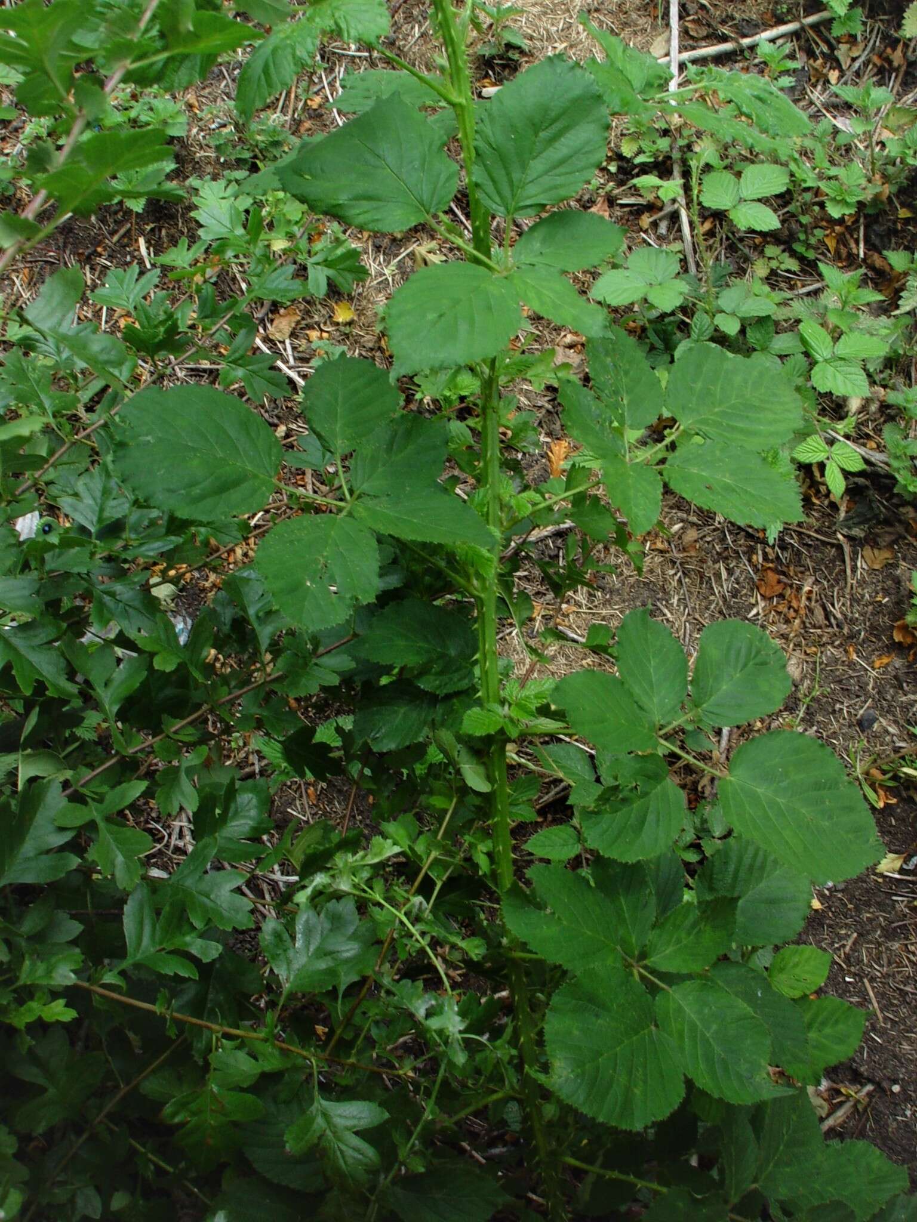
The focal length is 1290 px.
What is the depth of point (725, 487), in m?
0.639
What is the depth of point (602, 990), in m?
0.642
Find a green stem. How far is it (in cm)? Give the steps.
Position in the image: (502, 781)
Edges: (491, 366), (551, 1215)
Apparent span = √((551 - 491)² + (1215 - 366)²) = 851 px
Actual span ≈ 47.3 cm
Distance = focal length · actual span / apparent span = 1290 · 47.3 / 851 = 71.7 cm
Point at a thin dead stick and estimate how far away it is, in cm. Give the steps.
Position in the image: (236, 1031)
Edges: (72, 985), (412, 1076)
Apparent span = √((412 - 72)² + (1076 - 985)²) = 352 px
Actual span ≈ 17.8 cm
Distance = focal length · actual span / apparent span = 1290 · 17.8 / 352 = 65.2 cm
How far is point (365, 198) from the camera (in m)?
0.612
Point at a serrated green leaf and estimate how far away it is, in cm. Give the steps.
Position in the image: (375, 170)
Edges: (280, 177), (454, 163)
Apparent span = √((454 - 280)² + (177 - 163)²) = 175 px
Actual span ≈ 8.3 cm
Distance = focal length · actual span / apparent span = 1290 · 8.3 / 175 = 61.2 cm
